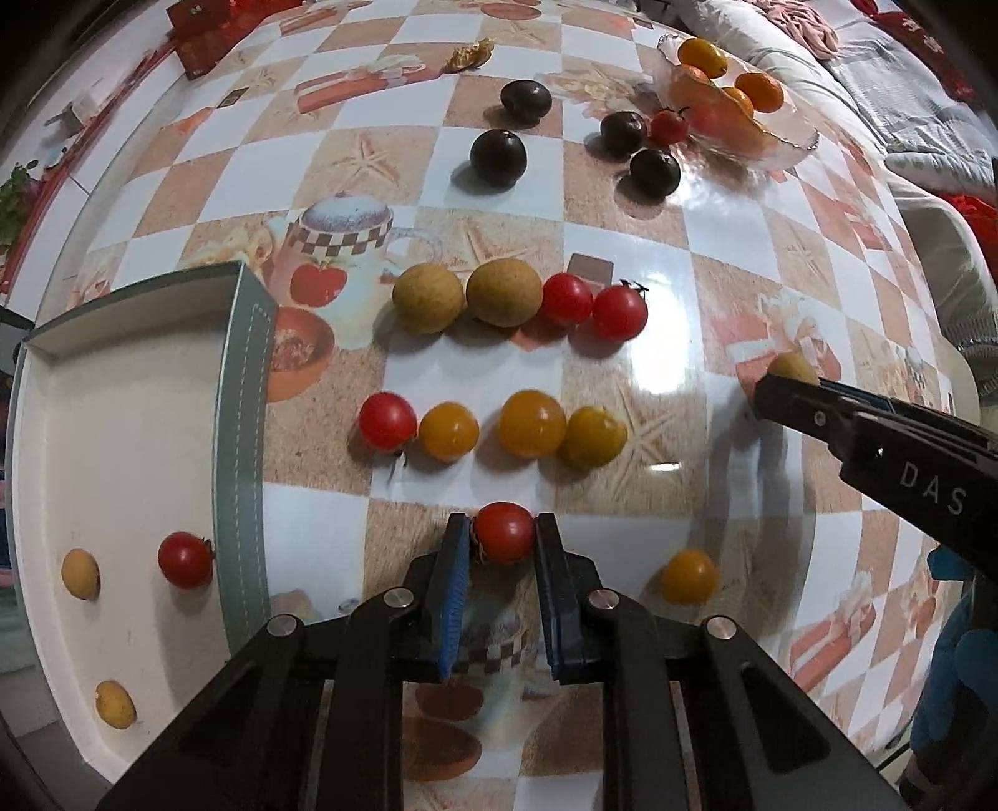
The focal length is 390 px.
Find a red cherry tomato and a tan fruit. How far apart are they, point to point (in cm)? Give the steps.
Red cherry tomato: pixel (386, 420), depth ≈ 12.2 cm
Tan fruit: pixel (504, 288), depth ≈ 12.6 cm
Gap in the image plane ≈ 5.9 cm
Depth gap = 12.6 - 12.2 = 0.4 cm
Total distance = √(gap in the image plane² + depth gap²) = √(5.9² + 0.4²) = 5.9 cm
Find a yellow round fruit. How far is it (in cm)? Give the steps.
Location: (428, 294)
Opposite edges: (401, 323), (453, 272)
Span in the image = √((453 - 401)² + (323 - 272)²) = 73 px
True span ≈ 2.5 cm
Depth = focal length × true span / span in the image = 390 × 2.5 / 73 = 13.4 cm
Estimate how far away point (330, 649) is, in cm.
6.4
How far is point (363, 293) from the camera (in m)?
0.143
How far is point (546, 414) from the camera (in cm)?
12.5
